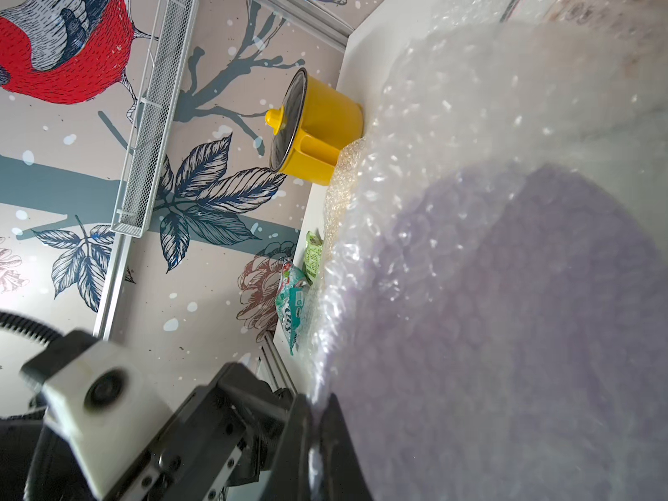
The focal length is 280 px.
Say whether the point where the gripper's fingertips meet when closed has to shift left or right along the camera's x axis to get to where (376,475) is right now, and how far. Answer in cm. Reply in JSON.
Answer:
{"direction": "right", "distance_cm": 2.3}

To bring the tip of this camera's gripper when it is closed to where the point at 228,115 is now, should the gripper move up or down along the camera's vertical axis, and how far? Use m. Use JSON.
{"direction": "up", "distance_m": 0.339}

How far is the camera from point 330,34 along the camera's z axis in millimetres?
675

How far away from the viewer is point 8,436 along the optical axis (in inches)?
6.58

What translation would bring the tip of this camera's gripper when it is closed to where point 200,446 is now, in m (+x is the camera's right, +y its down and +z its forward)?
(-0.083, 0.071, 0.085)

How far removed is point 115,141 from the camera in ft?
1.795

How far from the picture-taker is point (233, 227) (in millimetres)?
680

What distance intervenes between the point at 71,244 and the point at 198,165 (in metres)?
0.301

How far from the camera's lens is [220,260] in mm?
680

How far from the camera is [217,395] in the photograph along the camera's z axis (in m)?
0.197

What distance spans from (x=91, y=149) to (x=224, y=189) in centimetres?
26.4

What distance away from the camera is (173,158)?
0.597 m

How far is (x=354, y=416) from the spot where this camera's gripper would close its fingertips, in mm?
29

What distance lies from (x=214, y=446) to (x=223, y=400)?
0.027 meters

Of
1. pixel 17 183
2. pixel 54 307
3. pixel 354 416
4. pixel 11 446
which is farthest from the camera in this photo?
pixel 54 307

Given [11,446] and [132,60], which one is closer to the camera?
[11,446]

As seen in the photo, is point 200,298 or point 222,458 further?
point 200,298

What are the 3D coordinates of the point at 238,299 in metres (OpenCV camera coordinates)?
(-0.251, 0.120, 0.718)

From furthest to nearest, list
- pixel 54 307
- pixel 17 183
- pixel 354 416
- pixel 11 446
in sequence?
pixel 54 307 > pixel 17 183 > pixel 11 446 > pixel 354 416

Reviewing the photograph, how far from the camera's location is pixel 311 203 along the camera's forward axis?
64.9cm

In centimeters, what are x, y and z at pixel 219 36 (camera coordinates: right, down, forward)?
(-25.1, -43.5, 59.3)

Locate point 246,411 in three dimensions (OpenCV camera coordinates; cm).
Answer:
(-6.3, 10.8, 19.9)

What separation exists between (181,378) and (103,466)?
2.091 ft

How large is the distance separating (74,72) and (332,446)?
0.752 m

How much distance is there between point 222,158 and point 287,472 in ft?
2.224

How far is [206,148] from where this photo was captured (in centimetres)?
62.3
